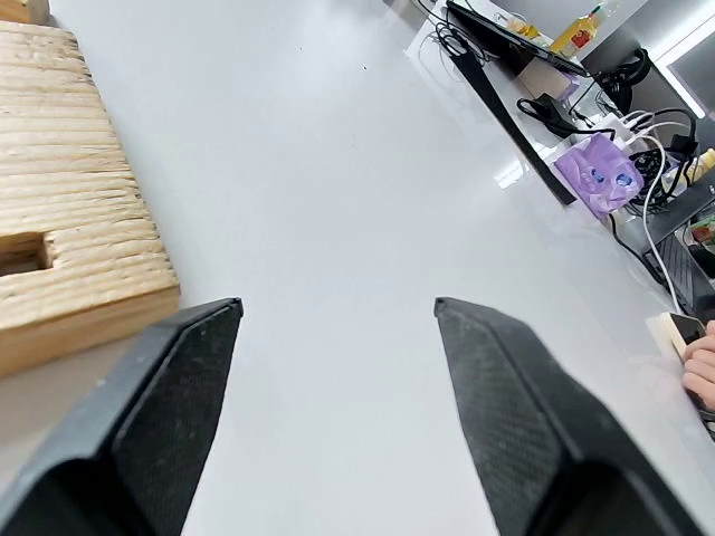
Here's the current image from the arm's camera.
Question: From where the camera stands, is pixel [72, 141] or pixel [168, 381] closer?
(a) pixel [72, 141]
(b) pixel [168, 381]
Answer: b

Question: How far back is pixel [645, 262] relative to pixel [164, 514], as seen by the camera?
(a) 50 centimetres
(b) 81 centimetres
(c) 132 centimetres
Answer: a

Question: How much distance separates the camera from pixel [651, 334]?
(a) 73 centimetres
(b) 26 centimetres
(c) 43 centimetres
Answer: c

Question: Distance of pixel [477, 86] from the lens?
(a) 51 centimetres
(b) 26 centimetres
Answer: a

Question: need distance pixel [477, 86] to pixel [72, 141]
(a) 489 centimetres
(b) 54 centimetres
(c) 234 centimetres
(d) 112 centimetres
Answer: b

Question: distance from camera to pixel [453, 332]?
(a) 27 centimetres
(b) 9 centimetres
(c) 16 centimetres
Answer: b

